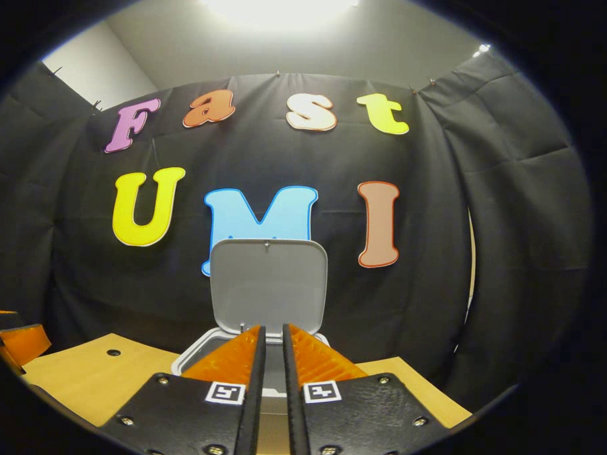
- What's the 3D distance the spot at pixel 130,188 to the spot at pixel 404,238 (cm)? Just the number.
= 97.8
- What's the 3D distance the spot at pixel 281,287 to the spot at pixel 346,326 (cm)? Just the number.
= 39.5
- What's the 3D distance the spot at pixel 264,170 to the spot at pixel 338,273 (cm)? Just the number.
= 41.9
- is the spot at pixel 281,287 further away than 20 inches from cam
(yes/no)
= no
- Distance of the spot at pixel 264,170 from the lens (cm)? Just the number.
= 63.0
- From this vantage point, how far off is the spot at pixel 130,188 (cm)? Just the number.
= 57.2
